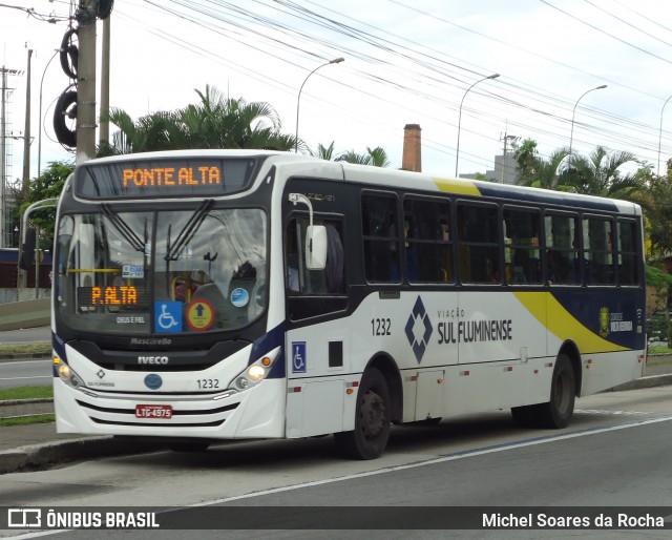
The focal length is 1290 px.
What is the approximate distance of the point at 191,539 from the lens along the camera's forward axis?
8.49m

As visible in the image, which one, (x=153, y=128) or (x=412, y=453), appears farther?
(x=153, y=128)

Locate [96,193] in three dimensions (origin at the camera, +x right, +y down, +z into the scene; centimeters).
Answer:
(-238, -75, 1275)

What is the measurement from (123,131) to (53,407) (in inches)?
525

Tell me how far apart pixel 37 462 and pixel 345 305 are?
339 centimetres

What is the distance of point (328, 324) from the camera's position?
1273cm

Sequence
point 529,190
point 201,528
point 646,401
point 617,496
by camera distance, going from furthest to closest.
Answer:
point 646,401
point 529,190
point 617,496
point 201,528

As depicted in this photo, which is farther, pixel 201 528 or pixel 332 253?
pixel 332 253

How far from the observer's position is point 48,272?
7088 cm

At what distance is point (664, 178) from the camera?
238ft

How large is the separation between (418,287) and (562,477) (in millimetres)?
3218

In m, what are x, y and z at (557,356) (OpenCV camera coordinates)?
(3.02, 1.18, 17.56)

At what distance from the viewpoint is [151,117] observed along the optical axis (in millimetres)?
30047

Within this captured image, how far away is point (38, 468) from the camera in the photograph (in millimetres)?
12344

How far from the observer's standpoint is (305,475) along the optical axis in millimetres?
12031

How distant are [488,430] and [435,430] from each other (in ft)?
2.36

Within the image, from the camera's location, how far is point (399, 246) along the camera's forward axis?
1409 cm

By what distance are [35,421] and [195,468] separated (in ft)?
10.9

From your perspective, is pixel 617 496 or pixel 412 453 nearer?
pixel 617 496

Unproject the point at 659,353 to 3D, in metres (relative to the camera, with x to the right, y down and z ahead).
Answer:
(9.31, 2.40, 37.00)

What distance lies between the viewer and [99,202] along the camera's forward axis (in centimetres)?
1266

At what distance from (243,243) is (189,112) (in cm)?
1872

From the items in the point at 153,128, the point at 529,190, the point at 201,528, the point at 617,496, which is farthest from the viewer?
the point at 153,128
